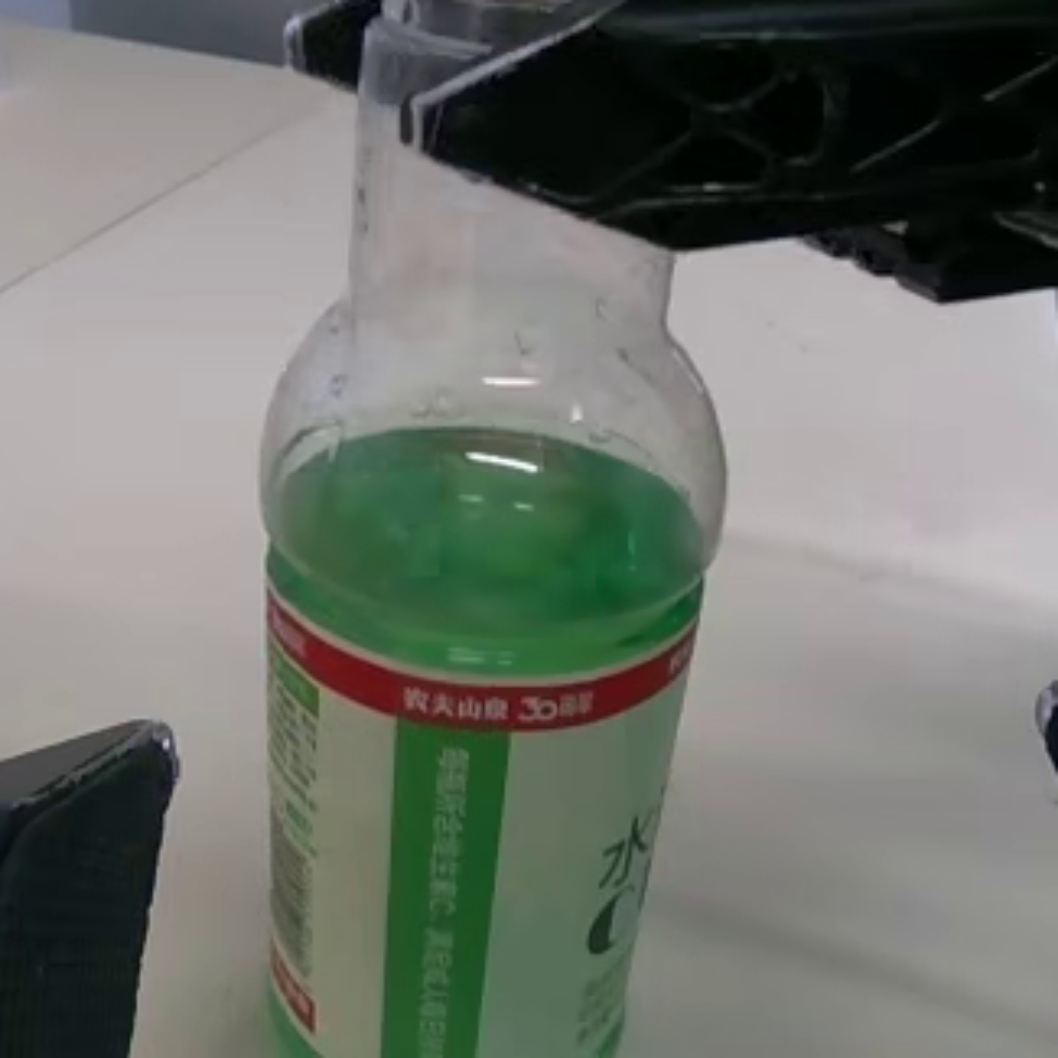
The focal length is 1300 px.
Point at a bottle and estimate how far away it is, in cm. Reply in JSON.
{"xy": [496, 447], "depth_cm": 15.4}
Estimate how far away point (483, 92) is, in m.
0.116
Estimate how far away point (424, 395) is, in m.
0.154
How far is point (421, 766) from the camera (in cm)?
16.6
